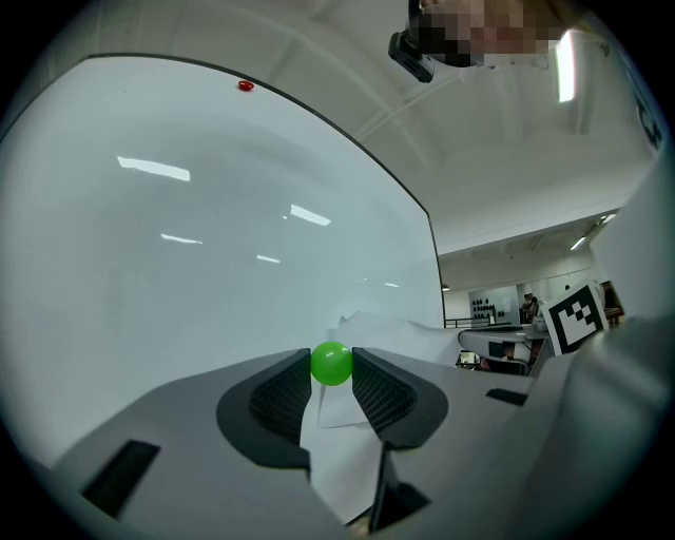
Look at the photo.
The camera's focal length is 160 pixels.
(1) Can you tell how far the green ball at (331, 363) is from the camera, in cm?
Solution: About 10.1 centimetres.
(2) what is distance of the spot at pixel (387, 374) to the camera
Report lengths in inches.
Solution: About 2.7 inches.
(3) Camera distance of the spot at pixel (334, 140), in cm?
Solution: Somewhere near 27.9 centimetres.
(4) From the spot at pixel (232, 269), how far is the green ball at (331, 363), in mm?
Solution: Just about 116 millimetres.
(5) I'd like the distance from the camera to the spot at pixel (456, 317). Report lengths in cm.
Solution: 430.5 centimetres from the camera.
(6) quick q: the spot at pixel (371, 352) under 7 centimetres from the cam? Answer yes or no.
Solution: no
